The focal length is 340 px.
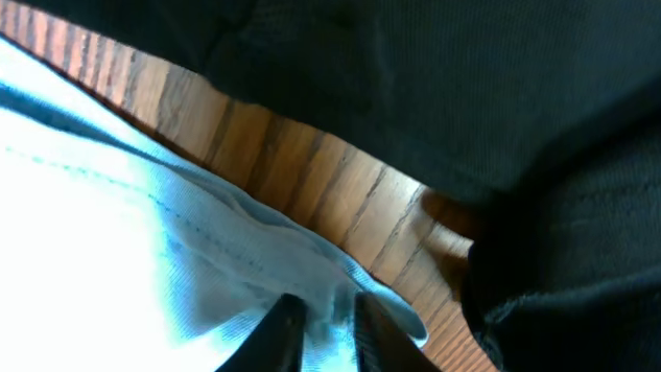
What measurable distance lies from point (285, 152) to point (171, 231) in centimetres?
3.6

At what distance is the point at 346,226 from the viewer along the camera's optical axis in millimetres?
96

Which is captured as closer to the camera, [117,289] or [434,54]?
[434,54]

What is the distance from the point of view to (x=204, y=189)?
84mm

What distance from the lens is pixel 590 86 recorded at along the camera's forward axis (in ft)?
0.26

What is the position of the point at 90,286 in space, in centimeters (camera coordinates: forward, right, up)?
(9.2, -6.6, -2.8)

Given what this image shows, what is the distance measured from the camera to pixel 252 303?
9.5 centimetres

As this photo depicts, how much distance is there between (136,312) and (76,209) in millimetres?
34

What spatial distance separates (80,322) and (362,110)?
10.1cm

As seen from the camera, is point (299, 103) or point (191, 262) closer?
point (299, 103)

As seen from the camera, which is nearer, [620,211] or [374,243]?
[620,211]

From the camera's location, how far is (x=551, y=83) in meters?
0.08

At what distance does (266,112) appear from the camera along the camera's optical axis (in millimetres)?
80

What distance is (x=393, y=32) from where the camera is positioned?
68 mm

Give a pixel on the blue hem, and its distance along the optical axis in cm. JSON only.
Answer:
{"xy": [237, 249], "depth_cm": 8.7}

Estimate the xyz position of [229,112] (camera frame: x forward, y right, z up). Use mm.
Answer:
(79, -24, 17)

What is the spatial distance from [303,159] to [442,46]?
4.1 cm

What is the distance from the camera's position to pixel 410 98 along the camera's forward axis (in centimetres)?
7.4
